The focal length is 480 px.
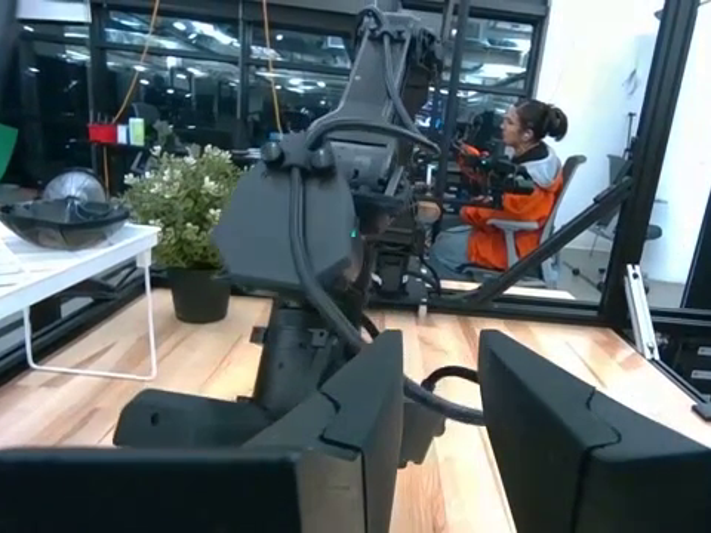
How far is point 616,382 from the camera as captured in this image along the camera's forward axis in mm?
554

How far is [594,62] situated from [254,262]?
4.219m

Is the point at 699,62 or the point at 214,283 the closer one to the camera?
the point at 214,283

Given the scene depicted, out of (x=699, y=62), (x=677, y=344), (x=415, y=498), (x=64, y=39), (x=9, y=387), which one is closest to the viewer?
(x=415, y=498)

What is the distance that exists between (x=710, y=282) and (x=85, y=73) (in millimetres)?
5118

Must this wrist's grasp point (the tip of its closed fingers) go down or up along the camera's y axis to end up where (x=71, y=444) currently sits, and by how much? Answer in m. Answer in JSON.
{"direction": "down", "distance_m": 0.121}

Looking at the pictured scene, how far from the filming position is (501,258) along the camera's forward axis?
2.308 meters

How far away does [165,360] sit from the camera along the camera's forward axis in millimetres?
543

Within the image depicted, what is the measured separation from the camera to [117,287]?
0.691 m

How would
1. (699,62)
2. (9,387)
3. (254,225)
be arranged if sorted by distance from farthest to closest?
(699,62)
(9,387)
(254,225)

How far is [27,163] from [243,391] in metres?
5.155

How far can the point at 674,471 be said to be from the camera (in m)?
0.040

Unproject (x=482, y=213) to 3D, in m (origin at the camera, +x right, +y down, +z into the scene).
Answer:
(0.620, -0.256, 2.298)

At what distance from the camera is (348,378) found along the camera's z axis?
0.262 feet

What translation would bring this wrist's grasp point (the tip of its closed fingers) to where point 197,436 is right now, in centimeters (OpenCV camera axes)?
(-8.7, 5.2, 10.3)

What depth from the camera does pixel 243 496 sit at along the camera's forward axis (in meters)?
0.037

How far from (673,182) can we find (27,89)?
542.0 centimetres

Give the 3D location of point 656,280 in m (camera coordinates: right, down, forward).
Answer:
(2.285, 0.106, 3.423)

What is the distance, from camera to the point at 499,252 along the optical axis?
7.546 feet

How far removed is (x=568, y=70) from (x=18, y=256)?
13.487 ft

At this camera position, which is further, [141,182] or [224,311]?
[224,311]

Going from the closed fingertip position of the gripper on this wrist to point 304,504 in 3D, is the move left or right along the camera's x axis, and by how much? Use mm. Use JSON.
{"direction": "left", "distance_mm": 24}

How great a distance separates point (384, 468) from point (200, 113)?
468.1 centimetres

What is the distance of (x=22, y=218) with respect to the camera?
38.2 cm

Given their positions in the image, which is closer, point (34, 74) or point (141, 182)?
point (141, 182)

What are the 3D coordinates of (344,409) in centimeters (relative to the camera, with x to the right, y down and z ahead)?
(-0.1, 2.0, 6.9)

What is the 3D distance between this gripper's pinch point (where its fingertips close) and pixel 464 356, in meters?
0.517
